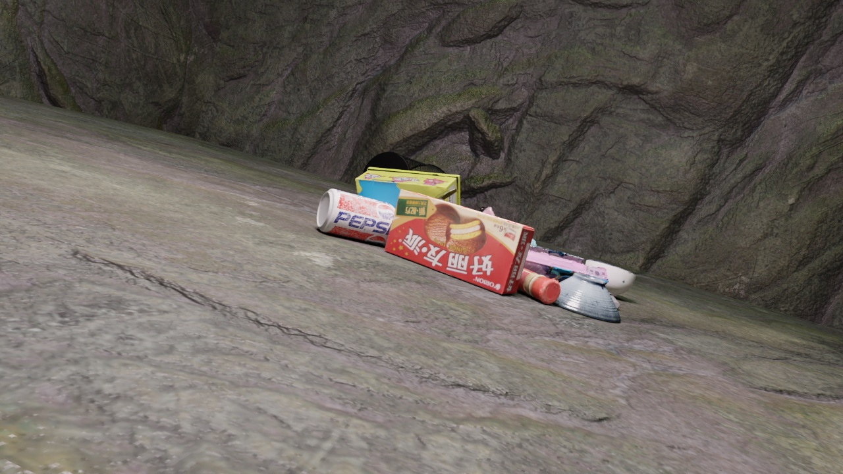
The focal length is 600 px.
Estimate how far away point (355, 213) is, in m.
1.045
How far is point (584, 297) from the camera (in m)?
1.000
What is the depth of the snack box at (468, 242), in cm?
100.3
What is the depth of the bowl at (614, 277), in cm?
137.2
